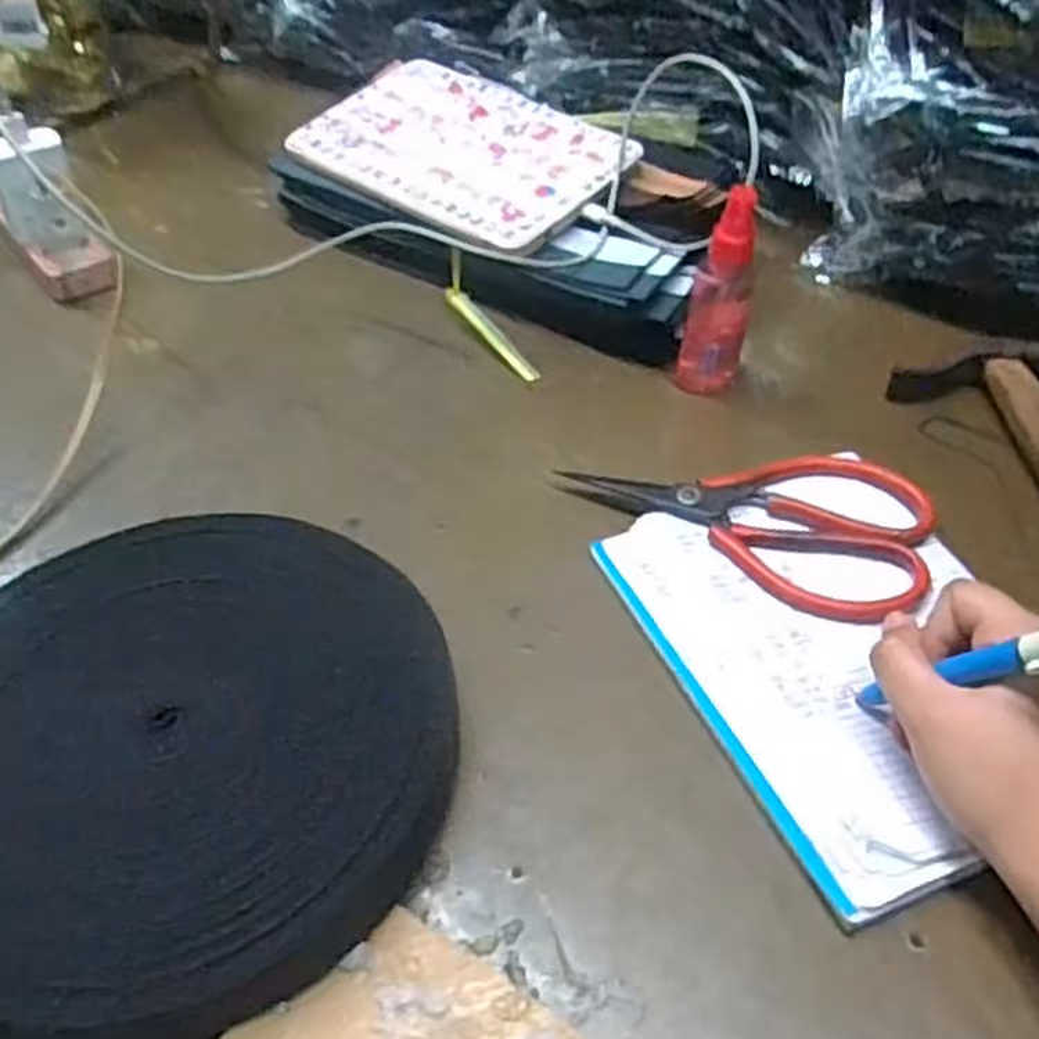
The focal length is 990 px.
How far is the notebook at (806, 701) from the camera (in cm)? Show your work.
Edges: (650, 514), (914, 901)
Physical size ≈ 20.4 cm
Size in pixels = sqrt((914 - 650)^2 + (901 - 514)^2) = 468 px
Depth = focal length * physical size / size in pixels = 990 * 20.4 / 468 = 43.2 cm
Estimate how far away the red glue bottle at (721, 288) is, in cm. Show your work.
Edges: (748, 183), (699, 395)
Physical size ≈ 12.0 cm
Size in pixels = sqrt((748 - 699)^2 + (395 - 183)^2) = 218 px
Depth = focal length * physical size / size in pixels = 990 * 12.0 / 218 = 54.5 cm
